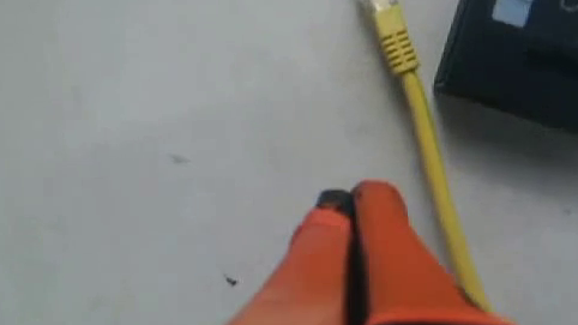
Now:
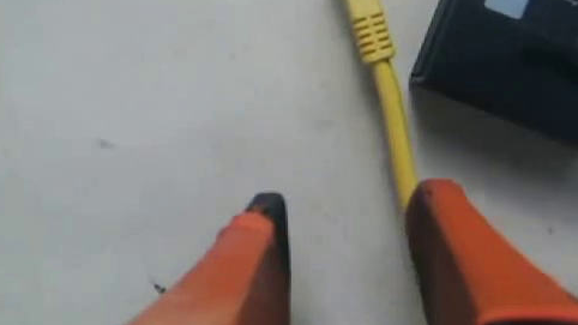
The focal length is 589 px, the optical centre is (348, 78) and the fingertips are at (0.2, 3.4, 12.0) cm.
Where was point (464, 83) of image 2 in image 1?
[479, 84]
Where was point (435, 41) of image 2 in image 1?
[453, 50]
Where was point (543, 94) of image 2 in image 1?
[548, 89]
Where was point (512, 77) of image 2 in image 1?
[520, 77]
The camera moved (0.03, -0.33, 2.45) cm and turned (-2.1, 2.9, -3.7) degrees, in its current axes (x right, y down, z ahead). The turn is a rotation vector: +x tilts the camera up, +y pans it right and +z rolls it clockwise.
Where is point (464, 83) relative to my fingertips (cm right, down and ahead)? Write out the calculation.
Same point in image 1: (479, 84)
Lens distortion: small
With the camera's turn undone = (479, 84) rotated by (2.1, -2.9, 3.7) degrees = (448, 70)
Shift in x = 448 − 464 = -16 px
Pixels from centre = 448 − 348 = 100 px
Depth = (focal length × move right − pixels from centre × move ahead) / shift = (589 × 0.03 − 100 × 2.45) / (-16) = (17.67 − 245) / (-16) = -227.33 / (-16) = 14.2 cm
Right of the camera = (x − centre x) × depth / focal length = (464 − 348) × 14.2 / 589 = 2.8 cm
Down from the camera = (y − centre y) × depth / focal length = (83 − 78) × 14.2 / 589 = 0.1 cm
Offset = (right, down, depth) − fingertips = (2.8, 0.1, 14.2) − (0.2, 3.4, 12.0) = (2.6, -3.3, 2.2) cm
Between the fingers? no
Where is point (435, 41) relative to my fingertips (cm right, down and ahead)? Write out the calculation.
Same point in image 1: (453, 50)
Lens distortion: small, but the point shifts too little to triangulate reliably
Estimated depth ≈ 13.9 cm
Right of the camera = (x − centre x) × depth / focal length = (435 − 348) × 13.9 / 589 = 2.1 cm
Down from the camera = (y − centre y) × depth / focal length = (41 − 78) × 13.9 / 589 = -0.9 cm
Offset = (right, down, depth) − fingertips = (2.1, -0.9, 13.9) − (0.2, 3.4, 12.0) = (1.9, -4.3, 1.9) cm
Between the fingers? no
